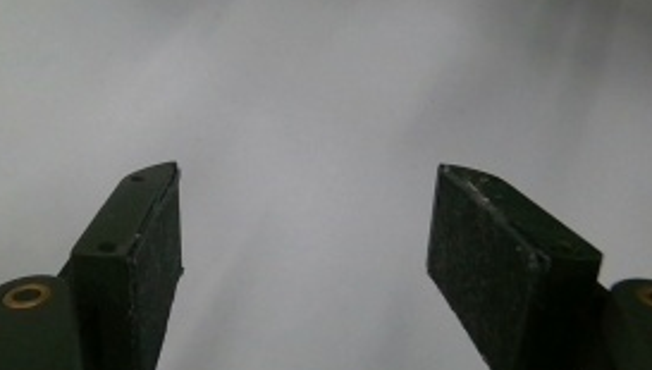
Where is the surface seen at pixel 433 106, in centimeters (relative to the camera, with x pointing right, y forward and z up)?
(4.4, 22.6, 3.3)

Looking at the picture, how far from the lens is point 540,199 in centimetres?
22.1

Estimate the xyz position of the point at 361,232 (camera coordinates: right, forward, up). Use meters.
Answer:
(0.012, 0.189, -0.017)

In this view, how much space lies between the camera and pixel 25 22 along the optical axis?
18.3cm

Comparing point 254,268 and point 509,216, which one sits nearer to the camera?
point 509,216

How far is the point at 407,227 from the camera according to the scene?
0.195m

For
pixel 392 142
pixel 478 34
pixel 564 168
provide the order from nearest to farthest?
1. pixel 392 142
2. pixel 564 168
3. pixel 478 34

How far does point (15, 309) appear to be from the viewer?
0.200 ft

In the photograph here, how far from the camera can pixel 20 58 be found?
0.176m

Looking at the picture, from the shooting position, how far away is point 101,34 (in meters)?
0.191

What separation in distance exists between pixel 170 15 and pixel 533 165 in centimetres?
16.2

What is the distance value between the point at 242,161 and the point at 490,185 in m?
0.104

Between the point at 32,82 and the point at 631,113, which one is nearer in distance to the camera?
the point at 32,82

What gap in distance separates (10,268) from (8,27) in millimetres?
95

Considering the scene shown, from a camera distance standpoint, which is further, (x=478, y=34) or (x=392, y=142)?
(x=478, y=34)

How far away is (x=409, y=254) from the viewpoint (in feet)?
0.627

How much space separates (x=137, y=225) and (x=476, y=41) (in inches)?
8.41

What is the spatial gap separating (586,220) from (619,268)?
2.1 centimetres

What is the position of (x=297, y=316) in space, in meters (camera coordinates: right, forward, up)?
(-0.010, 0.168, -0.043)

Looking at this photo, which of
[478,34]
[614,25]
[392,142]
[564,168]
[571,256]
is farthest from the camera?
[614,25]

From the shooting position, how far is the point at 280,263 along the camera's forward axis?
0.174 metres

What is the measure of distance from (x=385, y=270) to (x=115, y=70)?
0.123 meters

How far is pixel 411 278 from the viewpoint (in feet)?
0.614
